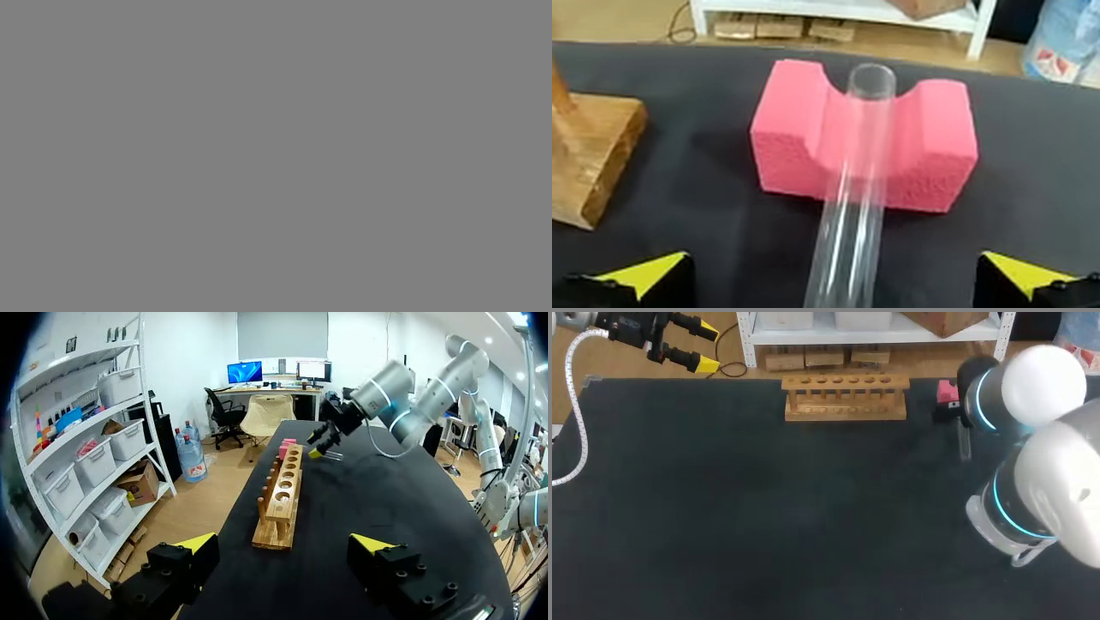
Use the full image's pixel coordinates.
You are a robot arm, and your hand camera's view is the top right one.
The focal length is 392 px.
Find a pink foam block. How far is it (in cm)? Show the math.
Location: (920, 144)
Opposite edges: (753, 123), (978, 152)
Span in the image = sqrt((978 - 753)^2 + (152 - 123)^2) = 227 px
Actual span: about 8.1 cm
Distance = focal length * actual span / span in the image = 392 * 8.1 / 227 = 14.0 cm
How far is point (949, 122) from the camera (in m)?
0.142
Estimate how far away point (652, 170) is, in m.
0.162
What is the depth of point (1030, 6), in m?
1.501
